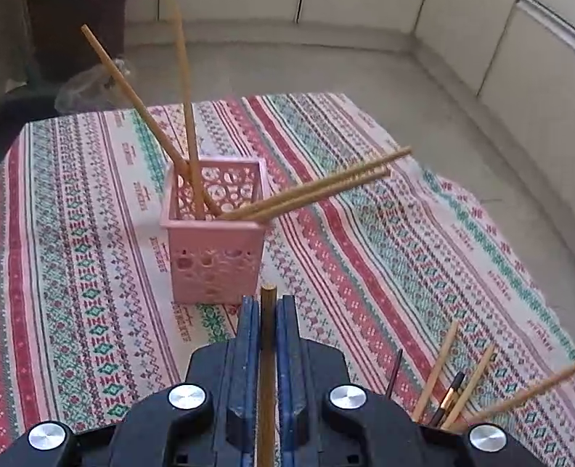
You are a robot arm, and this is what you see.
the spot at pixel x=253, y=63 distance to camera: 119.4 centimeters
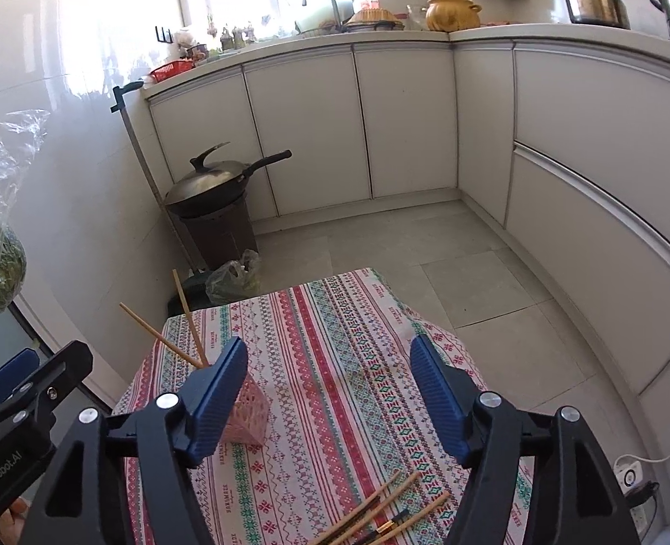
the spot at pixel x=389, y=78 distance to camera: 92.9 centimeters
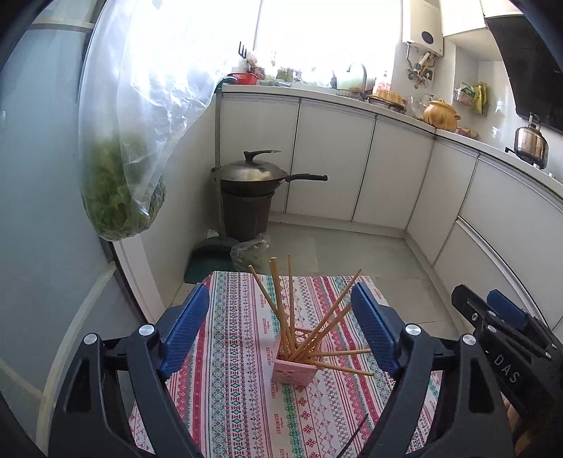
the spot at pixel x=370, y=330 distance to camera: 9.3 centimeters
